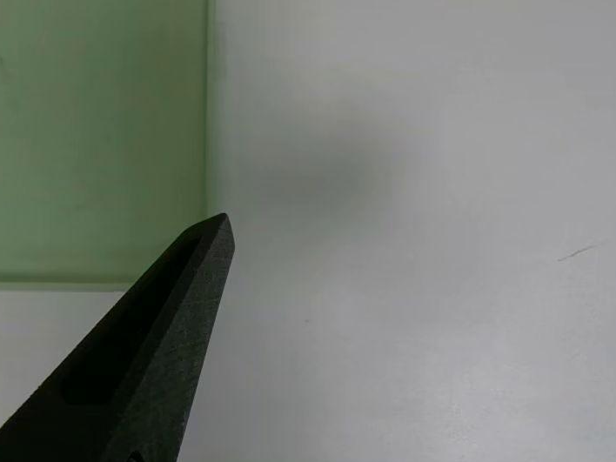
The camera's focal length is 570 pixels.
viewer distance to the spot at (612, 342) = 0.292 m
the spot at (538, 378) z distance from camera = 0.294 m
the spot at (116, 155) to the spot at (515, 62) dist = 0.220 m
range to the spot at (116, 155) = 0.316 m
the spot at (515, 62) depth from viewpoint = 0.303 m
camera depth of the spot at (158, 103) = 0.316 m
